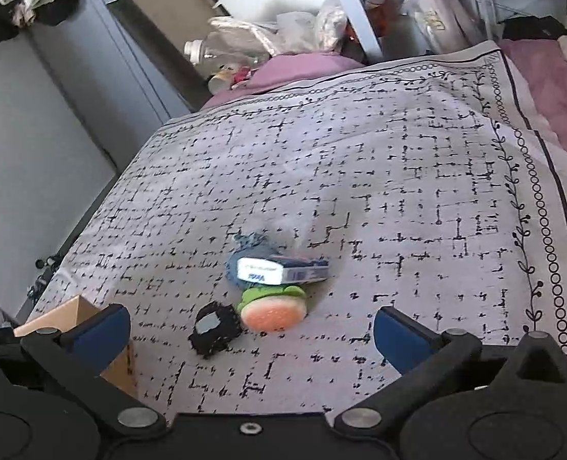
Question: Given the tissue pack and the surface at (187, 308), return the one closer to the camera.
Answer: The tissue pack.

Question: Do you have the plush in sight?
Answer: Yes.

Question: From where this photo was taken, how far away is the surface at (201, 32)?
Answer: 39.7 inches.

